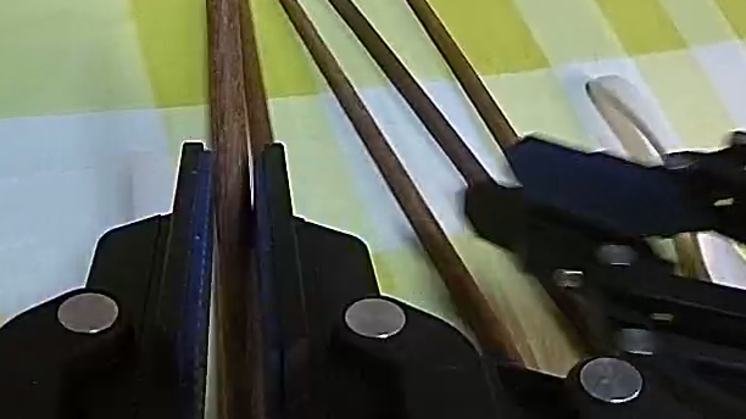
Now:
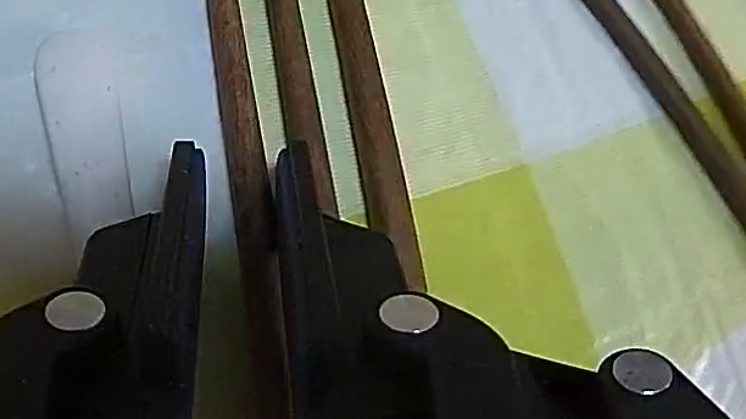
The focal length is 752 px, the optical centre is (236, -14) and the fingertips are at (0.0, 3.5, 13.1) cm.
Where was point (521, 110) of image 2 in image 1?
[381, 232]
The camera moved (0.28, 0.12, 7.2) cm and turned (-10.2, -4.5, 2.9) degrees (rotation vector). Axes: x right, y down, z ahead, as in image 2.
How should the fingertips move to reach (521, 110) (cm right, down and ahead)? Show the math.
Match in image 1: (381, 232)
Lens distortion: too large to triangulate
Depth by eye ≈ 15.2 cm
Right of the camera ≈ 6.1 cm
Down from the camera ≈ 2.7 cm
From the fingertips = (right, down, depth) - fingertips = (6.1, 2.7, 15.2) - (0.0, 3.5, 13.1) = (6.1, -0.8, 2.1) cm
If I closed now, would that point be between the fingertips? no
